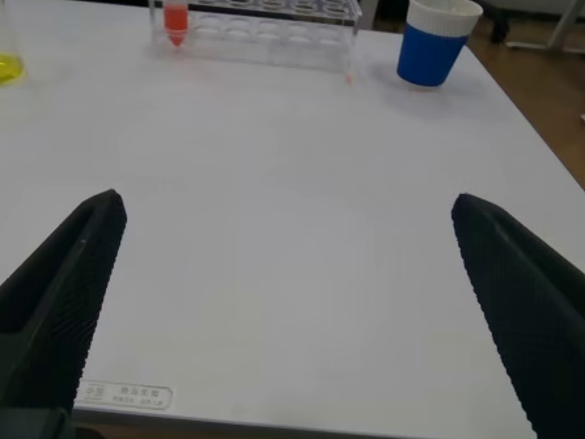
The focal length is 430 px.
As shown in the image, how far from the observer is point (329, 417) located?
0.722ft

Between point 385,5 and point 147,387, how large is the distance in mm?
3219

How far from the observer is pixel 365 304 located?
27.7cm

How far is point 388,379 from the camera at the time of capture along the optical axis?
241 millimetres

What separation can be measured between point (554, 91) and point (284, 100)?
245.4 centimetres

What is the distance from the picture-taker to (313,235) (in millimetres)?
317

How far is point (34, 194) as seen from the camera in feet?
1.00

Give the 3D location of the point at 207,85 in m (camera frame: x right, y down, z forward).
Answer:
(-0.095, -0.147, 0.464)

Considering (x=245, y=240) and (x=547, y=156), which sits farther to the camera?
(x=547, y=156)

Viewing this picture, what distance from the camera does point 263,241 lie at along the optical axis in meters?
0.30

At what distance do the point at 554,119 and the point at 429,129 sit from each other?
2.06 metres

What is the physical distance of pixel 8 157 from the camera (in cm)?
33.2

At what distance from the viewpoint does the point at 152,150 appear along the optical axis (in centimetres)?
36.6

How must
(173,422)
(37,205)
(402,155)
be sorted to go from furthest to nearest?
(402,155), (37,205), (173,422)

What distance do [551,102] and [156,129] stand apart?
2.43m

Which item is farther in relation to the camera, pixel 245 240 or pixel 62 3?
pixel 62 3

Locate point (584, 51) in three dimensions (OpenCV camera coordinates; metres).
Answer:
(1.874, -1.080, 2.895)

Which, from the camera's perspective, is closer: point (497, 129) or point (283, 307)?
point (283, 307)

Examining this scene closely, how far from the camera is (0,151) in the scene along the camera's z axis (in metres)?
0.34

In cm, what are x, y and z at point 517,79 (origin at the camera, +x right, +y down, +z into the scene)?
(123.8, -77.4, 245.5)

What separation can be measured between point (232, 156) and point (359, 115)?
157mm

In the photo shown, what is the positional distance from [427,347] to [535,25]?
375.5cm

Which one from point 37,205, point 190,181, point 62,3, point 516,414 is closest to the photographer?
point 516,414
